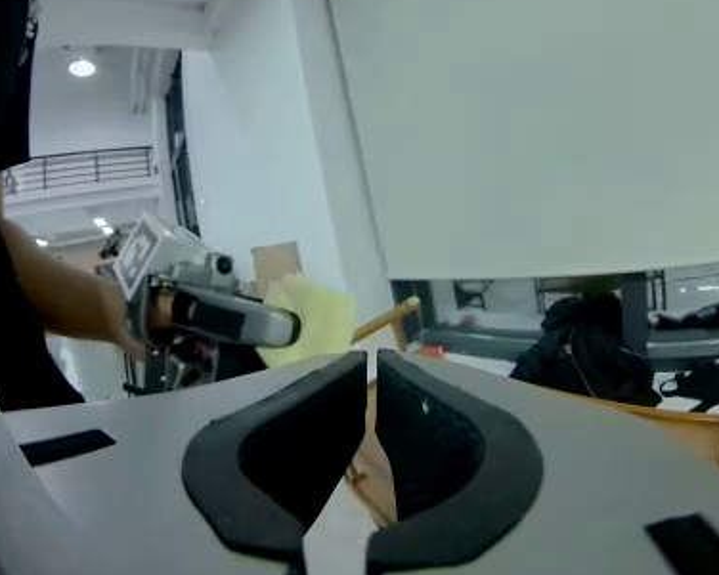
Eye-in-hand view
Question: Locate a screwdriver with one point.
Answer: Screwdriver not found

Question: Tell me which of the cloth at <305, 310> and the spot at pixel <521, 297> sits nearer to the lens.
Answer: The cloth at <305, 310>

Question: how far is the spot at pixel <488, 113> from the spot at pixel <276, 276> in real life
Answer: About 1.32 m

